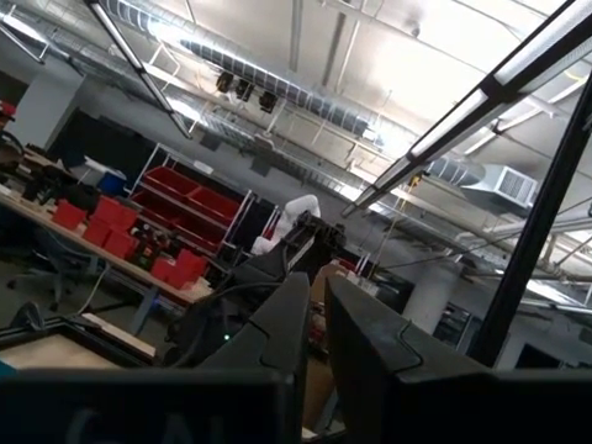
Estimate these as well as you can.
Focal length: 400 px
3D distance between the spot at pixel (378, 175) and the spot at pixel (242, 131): 160 cm
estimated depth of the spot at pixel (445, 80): 295 cm
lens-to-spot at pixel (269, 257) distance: 63 cm
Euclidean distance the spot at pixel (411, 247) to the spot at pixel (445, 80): 231 cm
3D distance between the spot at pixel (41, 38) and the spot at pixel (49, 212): 301 cm
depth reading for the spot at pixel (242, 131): 454 cm
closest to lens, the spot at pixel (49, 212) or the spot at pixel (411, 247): the spot at pixel (49, 212)
